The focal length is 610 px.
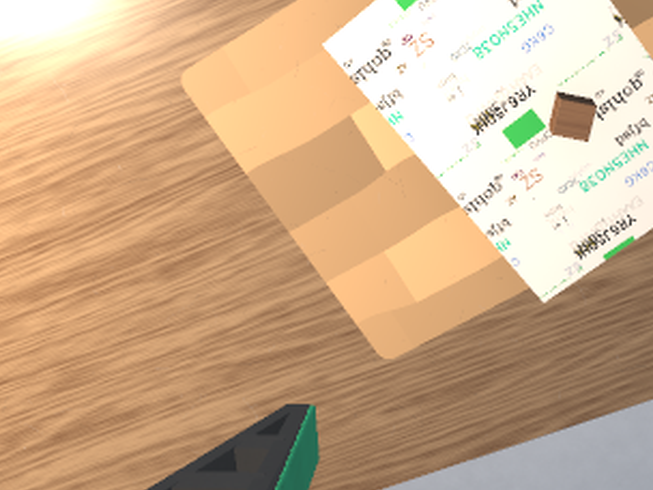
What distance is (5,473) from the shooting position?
0.66 meters

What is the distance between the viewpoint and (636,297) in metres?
0.45

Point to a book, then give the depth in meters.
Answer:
[499,82], 0.371 meters

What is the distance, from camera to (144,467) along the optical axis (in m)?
0.63

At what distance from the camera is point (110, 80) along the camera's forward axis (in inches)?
18.79

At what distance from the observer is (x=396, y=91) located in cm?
39.2

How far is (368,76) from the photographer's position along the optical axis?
39.3cm

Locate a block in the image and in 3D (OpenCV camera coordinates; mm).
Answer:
(572, 117), at (150, -77, 346)

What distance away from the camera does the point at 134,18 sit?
0.45m
